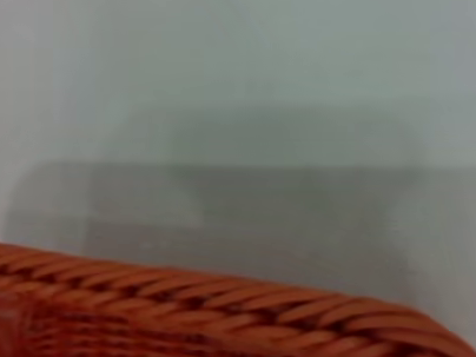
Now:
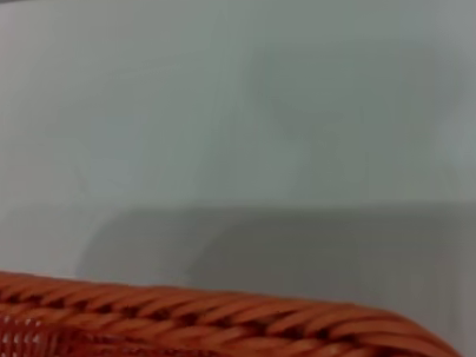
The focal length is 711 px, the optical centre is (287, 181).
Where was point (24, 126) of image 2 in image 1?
out of view
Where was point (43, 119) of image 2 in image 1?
out of view
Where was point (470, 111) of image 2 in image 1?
out of view
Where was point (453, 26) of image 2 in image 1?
out of view
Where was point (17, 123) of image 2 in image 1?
out of view
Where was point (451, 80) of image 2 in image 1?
out of view
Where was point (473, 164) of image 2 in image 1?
out of view
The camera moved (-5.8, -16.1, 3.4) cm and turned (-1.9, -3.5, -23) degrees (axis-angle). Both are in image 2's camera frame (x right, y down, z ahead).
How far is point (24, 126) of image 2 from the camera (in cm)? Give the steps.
Match in image 1: out of view, so can't triangulate
Depth by eye ≈ 46.9 cm
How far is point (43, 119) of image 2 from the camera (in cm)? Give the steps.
Match in image 1: out of view, so can't triangulate
Depth by eye ≈ 46.1 cm
